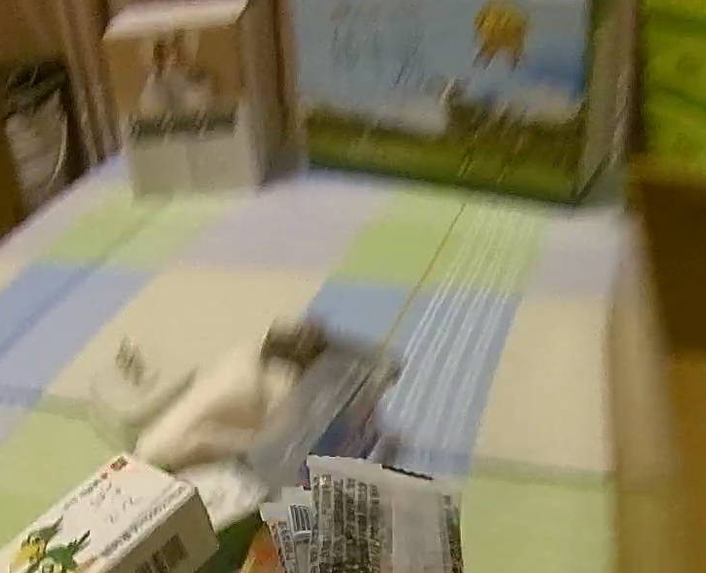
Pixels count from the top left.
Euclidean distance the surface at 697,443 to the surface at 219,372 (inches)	10.4
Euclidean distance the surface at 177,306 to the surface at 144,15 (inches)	12.5
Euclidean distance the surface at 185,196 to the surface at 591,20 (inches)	16.2
